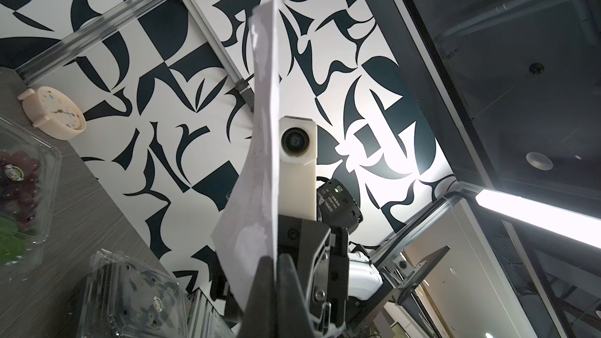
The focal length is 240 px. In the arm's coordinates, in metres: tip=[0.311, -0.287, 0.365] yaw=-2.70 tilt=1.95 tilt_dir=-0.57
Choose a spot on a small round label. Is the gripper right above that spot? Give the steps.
Small round label: pixel (13, 172)
Where the gripper would land: (254, 284)
Gap right in the image ≈ -0.250 m
Gap up in the image ≈ 0.220 m
Image right, in the arm's axes = (cos(yaw), sin(yaw)) = (cos(-2.70), sin(-2.70)) = (-0.904, -0.427)
Image up, in the arm's axes = (-sin(yaw), cos(yaw)) = (0.427, -0.904)
Move = gap right * image right + gap up * image up = -0.250 * (-0.904, -0.427) + 0.220 * (0.427, -0.904) = (0.320, -0.092) m
New position = tip + move = (0.311, -0.287) + (0.320, -0.092) = (0.631, -0.379) m
Length of the move = sqrt(0.320^2 + (-0.092)^2) = 0.333 m
Lined up (within 0.02 m)? 0.333 >= 0.02, so no
